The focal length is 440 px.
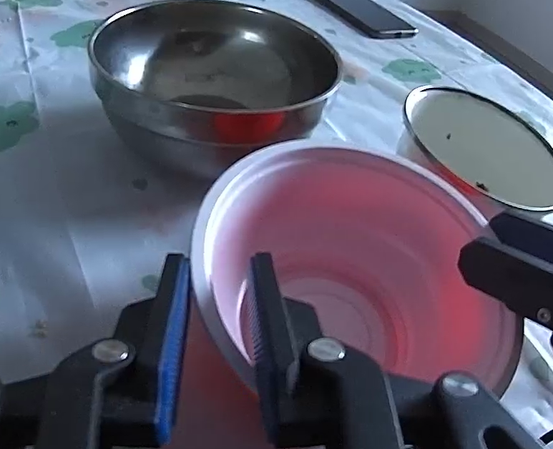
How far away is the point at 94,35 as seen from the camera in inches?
7.45

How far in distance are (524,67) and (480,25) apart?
49.8 centimetres

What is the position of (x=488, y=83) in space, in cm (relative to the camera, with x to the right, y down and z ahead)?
(21.9, -13.3, 38.9)

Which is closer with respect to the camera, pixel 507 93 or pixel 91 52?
pixel 91 52

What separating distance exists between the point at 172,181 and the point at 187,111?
56 mm

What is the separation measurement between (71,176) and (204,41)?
11.0 cm

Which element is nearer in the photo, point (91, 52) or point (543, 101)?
point (91, 52)

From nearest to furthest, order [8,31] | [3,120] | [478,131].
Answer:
[3,120]
[478,131]
[8,31]

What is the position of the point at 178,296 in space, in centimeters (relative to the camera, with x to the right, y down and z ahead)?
(-2.3, 1.8, 10.2)

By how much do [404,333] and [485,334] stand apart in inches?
1.49

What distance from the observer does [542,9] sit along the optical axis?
247.4 centimetres

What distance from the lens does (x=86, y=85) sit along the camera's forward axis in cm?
25.6

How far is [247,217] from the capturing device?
155 mm

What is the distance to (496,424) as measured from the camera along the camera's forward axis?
0.066m

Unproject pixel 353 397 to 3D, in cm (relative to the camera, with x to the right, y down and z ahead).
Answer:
(1.4, 3.1, 7.3)

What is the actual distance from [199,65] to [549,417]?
0.861 feet

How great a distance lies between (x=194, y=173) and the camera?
7.81 inches

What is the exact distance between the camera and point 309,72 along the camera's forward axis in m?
0.228

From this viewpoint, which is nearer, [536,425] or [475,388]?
[475,388]

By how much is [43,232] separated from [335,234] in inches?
4.97

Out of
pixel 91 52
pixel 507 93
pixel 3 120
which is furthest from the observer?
pixel 507 93

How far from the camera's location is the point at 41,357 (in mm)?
139

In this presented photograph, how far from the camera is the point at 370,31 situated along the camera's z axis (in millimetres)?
405
